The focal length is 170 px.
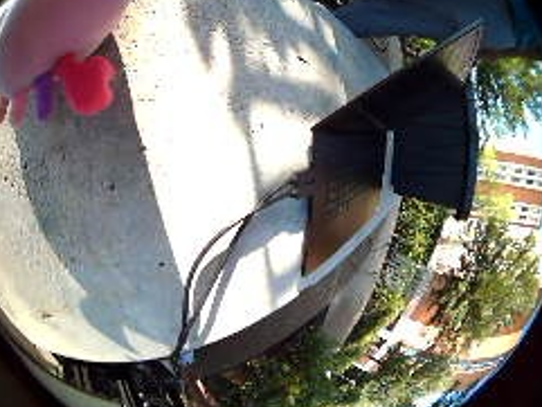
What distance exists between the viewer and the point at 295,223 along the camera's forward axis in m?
0.251

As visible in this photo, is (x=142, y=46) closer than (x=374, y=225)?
Yes

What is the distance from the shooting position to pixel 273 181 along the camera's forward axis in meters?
0.196

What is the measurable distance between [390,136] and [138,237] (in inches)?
27.05

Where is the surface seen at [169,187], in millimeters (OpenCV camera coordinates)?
(-84, -10, 128)

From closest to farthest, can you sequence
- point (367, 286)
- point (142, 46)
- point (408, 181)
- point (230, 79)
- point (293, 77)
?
point (142, 46) → point (230, 79) → point (293, 77) → point (408, 181) → point (367, 286)

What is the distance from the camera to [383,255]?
3.263 metres

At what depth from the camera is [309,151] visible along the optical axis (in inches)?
8.76

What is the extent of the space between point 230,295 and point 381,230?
303.7 cm

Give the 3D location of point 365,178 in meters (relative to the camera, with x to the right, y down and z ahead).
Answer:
(0.210, -0.046, 0.348)

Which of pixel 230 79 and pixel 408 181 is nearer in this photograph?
pixel 230 79

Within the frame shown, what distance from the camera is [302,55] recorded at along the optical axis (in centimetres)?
17.3

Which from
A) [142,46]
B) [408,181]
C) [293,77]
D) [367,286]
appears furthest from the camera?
[367,286]

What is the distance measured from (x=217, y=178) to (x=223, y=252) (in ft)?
0.273

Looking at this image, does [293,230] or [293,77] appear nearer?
[293,77]

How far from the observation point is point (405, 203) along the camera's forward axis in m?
3.276

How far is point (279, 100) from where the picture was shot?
17.0 cm

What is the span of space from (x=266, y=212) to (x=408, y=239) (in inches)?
179.95

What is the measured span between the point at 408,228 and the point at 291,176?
4.460m

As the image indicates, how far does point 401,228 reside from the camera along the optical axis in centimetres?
345.7

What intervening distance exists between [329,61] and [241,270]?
0.346m

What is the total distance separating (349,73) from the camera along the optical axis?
25.8 centimetres

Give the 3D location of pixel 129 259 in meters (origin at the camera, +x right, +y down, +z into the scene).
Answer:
(-0.123, 0.058, 0.122)
